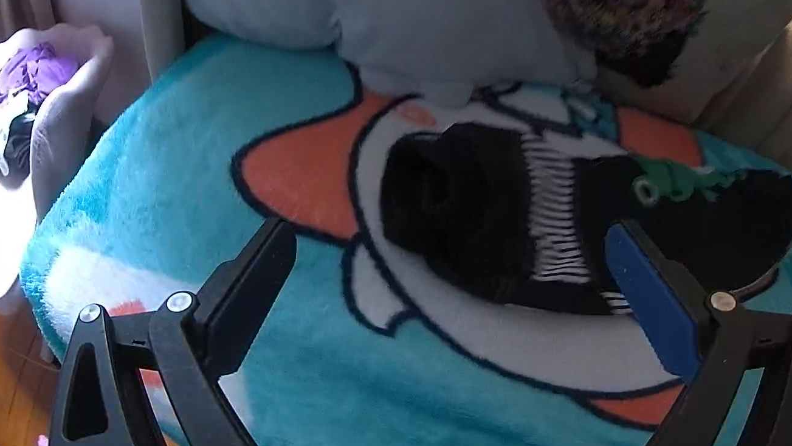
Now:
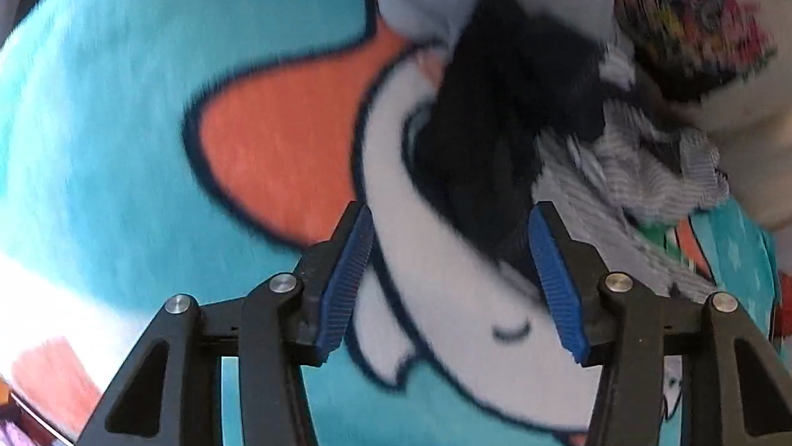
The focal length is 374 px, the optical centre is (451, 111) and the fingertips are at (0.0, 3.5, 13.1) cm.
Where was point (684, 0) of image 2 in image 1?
out of view
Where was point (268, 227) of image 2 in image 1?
[288, 218]
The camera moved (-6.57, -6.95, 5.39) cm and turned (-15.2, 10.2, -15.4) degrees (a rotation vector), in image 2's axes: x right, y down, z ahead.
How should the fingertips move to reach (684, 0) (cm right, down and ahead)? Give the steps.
In image 1: out of view, so can't triangulate
Depth ≈ 24.7 cm
Right of the camera ≈ 18.6 cm
Down from the camera ≈ -8.9 cm
Offset = (right, down, depth) - fingertips = (18.6, -8.9, 24.7) - (0.0, 3.5, 13.1) = (18.6, -12.4, 11.6) cm
Between the fingers? no
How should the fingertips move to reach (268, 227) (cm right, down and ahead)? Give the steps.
In image 1: (288, 218)
Lens distortion: noticeable, but triangulation still works here
Corrected for the turn = (288, 218) rotated by (15.2, -10.2, 15.4) degrees = (195, 63)
Disparity in y = 63 - 227 = -164 px
Pixels from centre = 63 - 111 = -48 px
Depth = (focal length × move down - pixels from centre × move ahead) / disparity = (374 × (-6.95) - (-48) × 5.39) / (-164) = (-2599.3 - (-258.72)) / (-164) = -2340.58 / (-164) = 14.3 cm
Right of the camera ≈ -7.9 cm
Down from the camera ≈ 5.0 cm
Offset = (right, down, depth) - fingertips = (-7.9, 5.0, 14.3) - (0.0, 3.5, 13.1) = (-7.9, 1.5, 1.2) cm
Between the fingers? no
